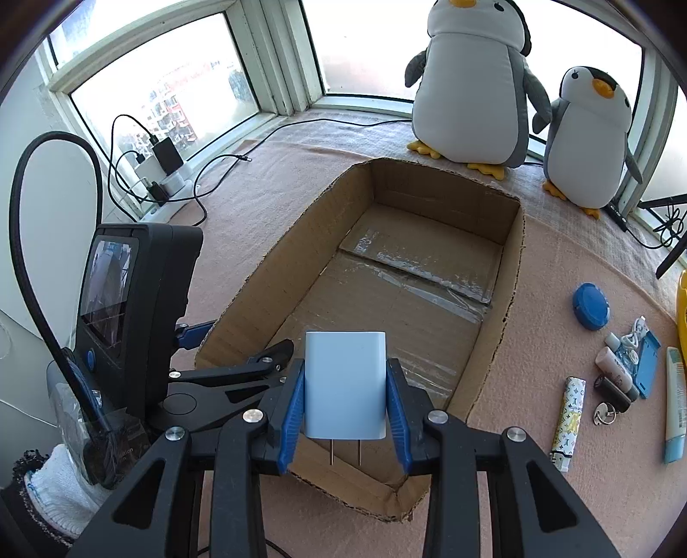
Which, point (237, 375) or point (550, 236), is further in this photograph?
point (550, 236)

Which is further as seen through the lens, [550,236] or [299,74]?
[299,74]

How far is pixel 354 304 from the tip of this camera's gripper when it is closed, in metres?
0.106

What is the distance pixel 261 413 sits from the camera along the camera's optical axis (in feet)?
0.254

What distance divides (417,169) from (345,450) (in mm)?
252

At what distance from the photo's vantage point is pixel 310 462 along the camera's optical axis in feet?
0.470

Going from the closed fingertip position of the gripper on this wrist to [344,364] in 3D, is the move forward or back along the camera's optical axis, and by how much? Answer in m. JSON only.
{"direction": "back", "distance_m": 0.020}

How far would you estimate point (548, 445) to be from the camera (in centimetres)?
14.1

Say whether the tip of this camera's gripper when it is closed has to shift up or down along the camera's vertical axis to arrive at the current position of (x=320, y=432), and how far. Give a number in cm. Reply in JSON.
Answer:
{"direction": "down", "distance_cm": 2.0}

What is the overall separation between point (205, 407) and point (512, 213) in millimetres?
267

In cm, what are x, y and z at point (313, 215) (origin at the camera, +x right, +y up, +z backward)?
(-2.7, 7.2, -22.1)

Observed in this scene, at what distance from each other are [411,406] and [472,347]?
0.441 ft

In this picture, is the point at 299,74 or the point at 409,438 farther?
the point at 299,74

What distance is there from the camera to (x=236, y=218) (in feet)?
1.086

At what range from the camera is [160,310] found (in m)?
0.084

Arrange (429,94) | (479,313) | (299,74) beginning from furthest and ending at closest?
(299,74) > (429,94) > (479,313)

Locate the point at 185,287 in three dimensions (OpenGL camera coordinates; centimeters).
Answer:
(-6.5, 0.4, -9.4)

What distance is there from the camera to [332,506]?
15.3cm

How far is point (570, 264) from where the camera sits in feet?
0.702

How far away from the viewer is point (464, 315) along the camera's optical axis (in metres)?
0.206

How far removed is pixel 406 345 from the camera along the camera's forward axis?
0.669 feet

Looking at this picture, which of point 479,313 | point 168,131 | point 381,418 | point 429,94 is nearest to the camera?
point 381,418

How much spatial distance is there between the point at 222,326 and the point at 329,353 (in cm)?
10.6

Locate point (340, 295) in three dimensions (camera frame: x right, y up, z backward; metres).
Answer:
(-0.004, 0.002, -0.238)

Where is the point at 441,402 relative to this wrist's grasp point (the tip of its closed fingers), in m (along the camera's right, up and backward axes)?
(0.070, -0.041, -0.046)

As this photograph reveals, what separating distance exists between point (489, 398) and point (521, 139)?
32.3 centimetres

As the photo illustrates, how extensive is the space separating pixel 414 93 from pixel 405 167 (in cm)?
32.0
